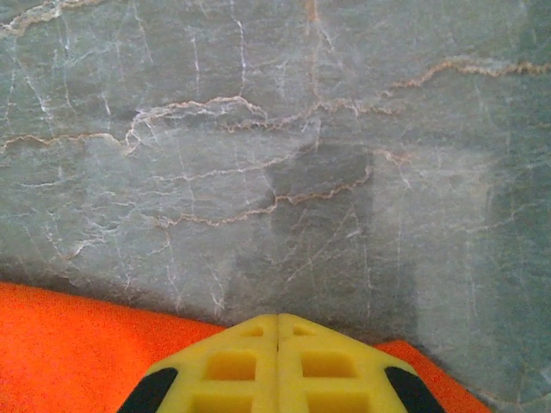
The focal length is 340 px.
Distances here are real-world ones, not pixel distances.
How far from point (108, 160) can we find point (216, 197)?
0.035 meters

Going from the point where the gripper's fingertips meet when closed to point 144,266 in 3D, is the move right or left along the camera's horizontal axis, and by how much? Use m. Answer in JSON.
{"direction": "left", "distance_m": 0.040}

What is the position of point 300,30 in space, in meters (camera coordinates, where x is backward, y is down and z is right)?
(-0.090, -0.047, 0.006)

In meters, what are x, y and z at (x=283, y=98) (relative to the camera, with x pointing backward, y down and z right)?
(-0.092, -0.029, 0.001)

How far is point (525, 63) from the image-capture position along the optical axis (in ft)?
0.278

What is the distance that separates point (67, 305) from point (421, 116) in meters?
0.110

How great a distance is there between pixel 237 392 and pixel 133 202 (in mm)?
63

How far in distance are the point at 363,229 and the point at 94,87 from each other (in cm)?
8.8

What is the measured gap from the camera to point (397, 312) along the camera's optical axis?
0.301ft

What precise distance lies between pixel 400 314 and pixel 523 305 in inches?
1.24

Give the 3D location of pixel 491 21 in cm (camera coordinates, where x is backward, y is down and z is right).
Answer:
(-8.5, -4.7, 5.4)

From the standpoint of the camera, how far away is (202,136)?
0.095 metres

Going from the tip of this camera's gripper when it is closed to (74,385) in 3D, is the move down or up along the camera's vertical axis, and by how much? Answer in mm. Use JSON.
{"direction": "down", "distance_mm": 18}

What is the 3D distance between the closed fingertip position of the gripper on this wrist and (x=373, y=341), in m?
0.026

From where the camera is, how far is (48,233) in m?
0.102

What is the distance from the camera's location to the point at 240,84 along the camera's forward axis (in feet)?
0.305

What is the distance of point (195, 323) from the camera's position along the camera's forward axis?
96 millimetres

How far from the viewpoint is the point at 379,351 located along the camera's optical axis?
7.0cm

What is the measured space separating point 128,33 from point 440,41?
0.086 m

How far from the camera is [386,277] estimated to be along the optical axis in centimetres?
9.2

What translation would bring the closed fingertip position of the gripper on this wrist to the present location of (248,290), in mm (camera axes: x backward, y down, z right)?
(-3, -10, -9)

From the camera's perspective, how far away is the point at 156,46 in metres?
0.095
